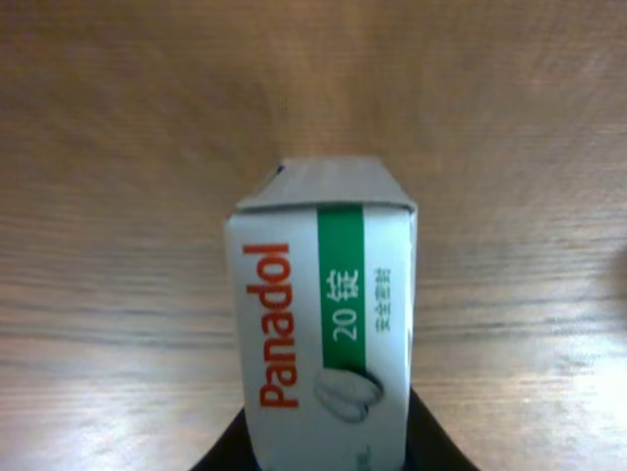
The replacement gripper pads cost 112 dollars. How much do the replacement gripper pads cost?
The replacement gripper pads cost 112 dollars.
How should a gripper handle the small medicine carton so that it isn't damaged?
Hold it by its sides with a light, even grip so the thin cardboard isn't crushed.
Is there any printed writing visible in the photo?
Yes, there is printed writing visible.
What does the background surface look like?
It is a brown, wood-like surface with a shiny glare on parts of it.
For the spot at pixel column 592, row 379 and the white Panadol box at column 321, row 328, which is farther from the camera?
The spot at pixel column 592, row 379
